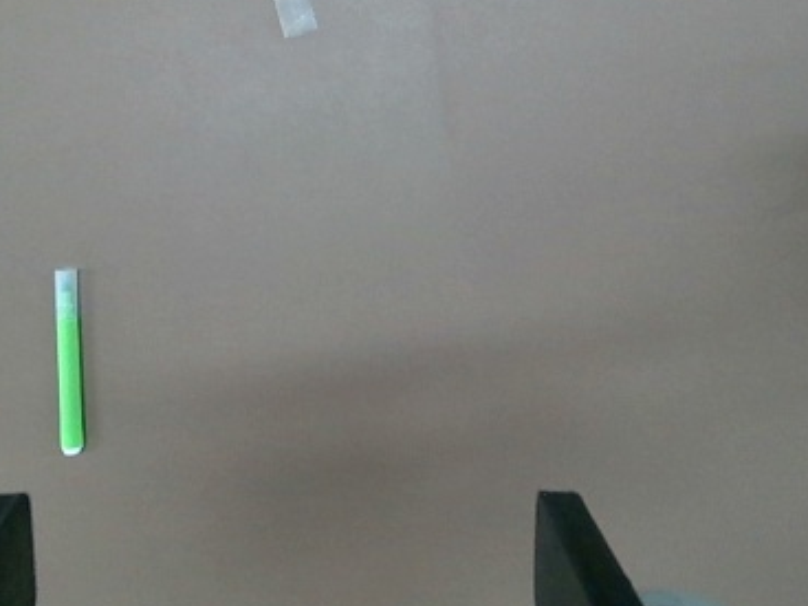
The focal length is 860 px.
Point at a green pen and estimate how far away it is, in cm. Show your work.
Position in the image: (64, 278)
Edges: (65, 269), (73, 454)
Size in pixels = √((73 - 65)² + (454 - 269)²) = 185 px
True size ≈ 12.7 cm
Depth = focal length × true size / size in pixels = 860 × 12.7 / 185 = 59.0 cm
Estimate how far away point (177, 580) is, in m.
0.589
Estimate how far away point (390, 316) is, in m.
0.581
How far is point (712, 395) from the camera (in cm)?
57.4
